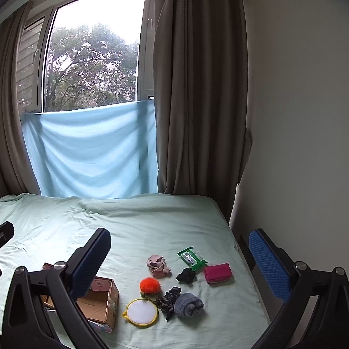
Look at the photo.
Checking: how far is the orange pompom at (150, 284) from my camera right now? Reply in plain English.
I'd estimate 47.1 centimeters.
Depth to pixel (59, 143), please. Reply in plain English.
About 107.5 centimeters.
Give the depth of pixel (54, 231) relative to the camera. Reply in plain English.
The depth is 71.6 centimeters.
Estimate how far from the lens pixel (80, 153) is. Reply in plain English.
112.9 centimeters.
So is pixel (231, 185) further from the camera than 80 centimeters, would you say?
Yes.
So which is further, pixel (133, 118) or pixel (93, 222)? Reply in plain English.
The farther one is pixel (133, 118).
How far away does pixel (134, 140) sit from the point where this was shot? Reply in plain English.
114.1 centimeters from the camera.
